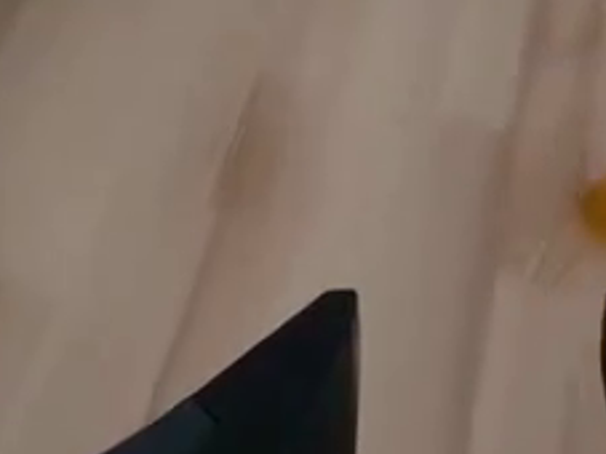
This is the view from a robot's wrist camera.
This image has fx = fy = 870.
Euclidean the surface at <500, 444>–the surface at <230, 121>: 19.6 cm
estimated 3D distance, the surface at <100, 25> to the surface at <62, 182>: 8.2 cm
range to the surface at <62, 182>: 38.2 cm
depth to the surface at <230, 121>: 41.6 cm
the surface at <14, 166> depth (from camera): 37.9 cm
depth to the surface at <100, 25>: 41.5 cm
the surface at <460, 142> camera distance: 44.7 cm
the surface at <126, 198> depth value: 38.8 cm
